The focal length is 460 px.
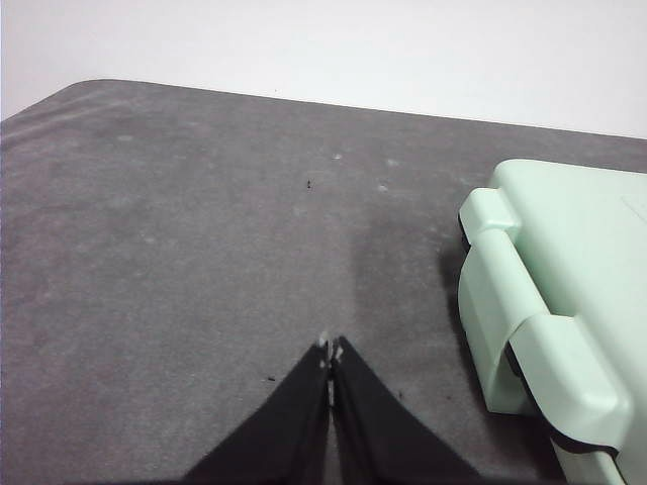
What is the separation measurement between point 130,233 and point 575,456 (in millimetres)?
317

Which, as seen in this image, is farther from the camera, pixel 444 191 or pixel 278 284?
pixel 444 191

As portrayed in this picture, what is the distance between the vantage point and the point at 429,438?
7.5 cm

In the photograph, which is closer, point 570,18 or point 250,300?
point 250,300

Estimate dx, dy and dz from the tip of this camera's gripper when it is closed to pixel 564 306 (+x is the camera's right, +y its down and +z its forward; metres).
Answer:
(0.106, 0.000, 0.088)

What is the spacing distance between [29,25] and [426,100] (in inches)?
21.93

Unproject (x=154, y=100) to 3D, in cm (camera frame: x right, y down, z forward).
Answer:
(-23.5, -19.0, 61.4)

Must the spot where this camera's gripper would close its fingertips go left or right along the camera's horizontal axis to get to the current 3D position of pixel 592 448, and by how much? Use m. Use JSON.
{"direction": "right", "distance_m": 0.096}

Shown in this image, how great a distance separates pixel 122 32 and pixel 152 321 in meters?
0.511

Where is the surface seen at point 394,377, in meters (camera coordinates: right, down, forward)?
(0.037, 0.078, 0.265)

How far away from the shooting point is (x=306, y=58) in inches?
25.36

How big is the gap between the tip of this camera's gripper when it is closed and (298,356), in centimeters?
15.3

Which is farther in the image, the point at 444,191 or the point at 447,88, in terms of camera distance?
the point at 447,88

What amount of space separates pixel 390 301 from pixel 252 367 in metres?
0.109

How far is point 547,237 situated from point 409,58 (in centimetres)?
47.4

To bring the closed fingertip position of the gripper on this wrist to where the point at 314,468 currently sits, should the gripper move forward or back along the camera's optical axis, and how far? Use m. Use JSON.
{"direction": "back", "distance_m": 0.027}

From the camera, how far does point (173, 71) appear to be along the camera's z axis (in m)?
0.654

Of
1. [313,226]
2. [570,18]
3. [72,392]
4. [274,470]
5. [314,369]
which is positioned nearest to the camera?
[274,470]

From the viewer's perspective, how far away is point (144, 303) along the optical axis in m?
0.293

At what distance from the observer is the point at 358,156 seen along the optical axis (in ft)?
1.747

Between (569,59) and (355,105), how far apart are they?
0.305 meters

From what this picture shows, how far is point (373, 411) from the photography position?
0.082 metres

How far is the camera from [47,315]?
0.276 metres

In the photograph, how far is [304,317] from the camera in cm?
29.8

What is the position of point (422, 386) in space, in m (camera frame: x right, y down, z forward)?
(0.052, 0.082, 0.262)

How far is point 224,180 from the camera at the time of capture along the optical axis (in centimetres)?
44.4

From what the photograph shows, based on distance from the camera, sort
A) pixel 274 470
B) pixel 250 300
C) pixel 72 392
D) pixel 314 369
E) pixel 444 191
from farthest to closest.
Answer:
pixel 444 191
pixel 250 300
pixel 72 392
pixel 314 369
pixel 274 470
